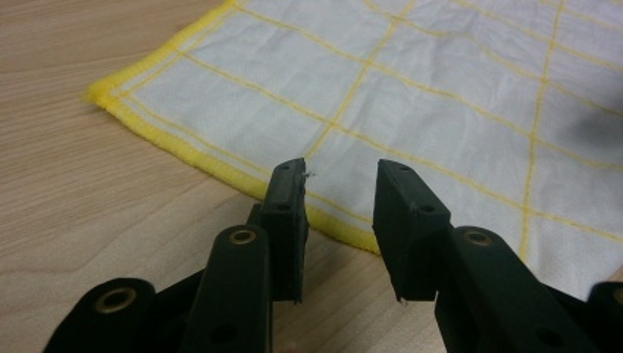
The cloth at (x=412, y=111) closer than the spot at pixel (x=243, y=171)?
nope
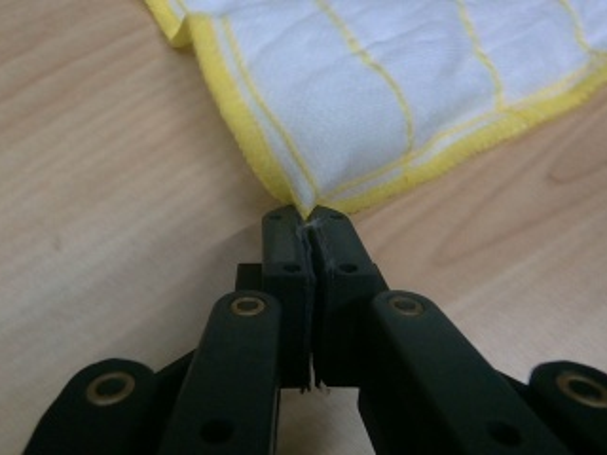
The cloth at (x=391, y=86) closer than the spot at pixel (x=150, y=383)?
nope
